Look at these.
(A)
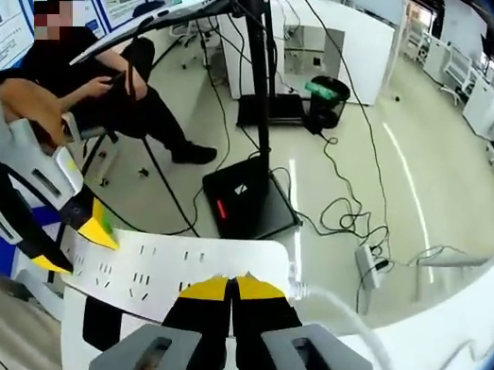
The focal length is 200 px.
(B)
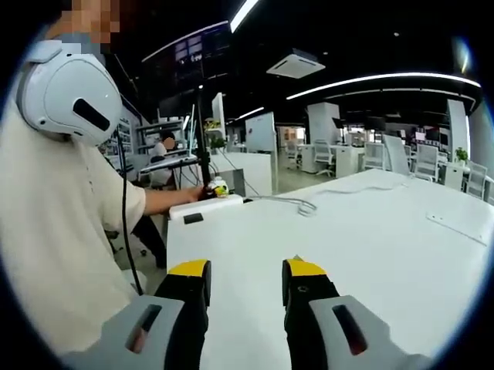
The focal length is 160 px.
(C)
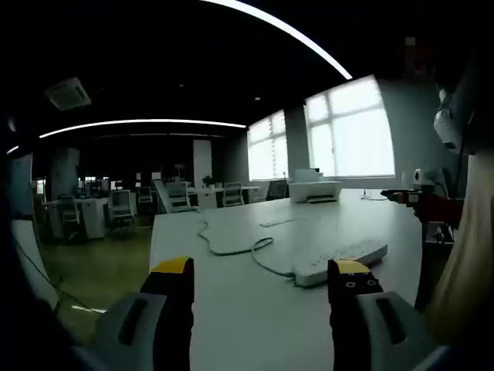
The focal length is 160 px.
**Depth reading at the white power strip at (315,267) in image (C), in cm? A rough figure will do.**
The depth is 25cm.

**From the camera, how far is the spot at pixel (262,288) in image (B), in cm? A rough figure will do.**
Estimated at 19cm.

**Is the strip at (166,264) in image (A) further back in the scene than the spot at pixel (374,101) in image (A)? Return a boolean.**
false

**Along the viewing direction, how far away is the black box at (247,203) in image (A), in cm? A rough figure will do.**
94cm.

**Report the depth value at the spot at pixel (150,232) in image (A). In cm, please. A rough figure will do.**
Around 96cm.

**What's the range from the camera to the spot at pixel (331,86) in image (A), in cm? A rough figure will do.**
About 109cm.

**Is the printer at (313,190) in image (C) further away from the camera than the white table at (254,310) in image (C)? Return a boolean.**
true

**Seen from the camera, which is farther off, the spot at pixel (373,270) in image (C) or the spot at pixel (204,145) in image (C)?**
I'd go with the spot at pixel (204,145) in image (C).

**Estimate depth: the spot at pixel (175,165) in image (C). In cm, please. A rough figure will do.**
That's 526cm.

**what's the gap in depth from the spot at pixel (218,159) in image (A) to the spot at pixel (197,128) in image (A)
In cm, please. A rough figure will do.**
My estimate is 18cm.

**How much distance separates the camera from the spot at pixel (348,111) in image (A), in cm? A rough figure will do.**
The camera is 134cm from the spot at pixel (348,111) in image (A).

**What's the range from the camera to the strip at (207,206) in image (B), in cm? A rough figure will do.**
46cm or so.

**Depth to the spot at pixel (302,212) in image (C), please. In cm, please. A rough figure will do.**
I'd say 89cm.

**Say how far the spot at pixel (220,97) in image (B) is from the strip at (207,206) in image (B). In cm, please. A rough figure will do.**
Just about 329cm.

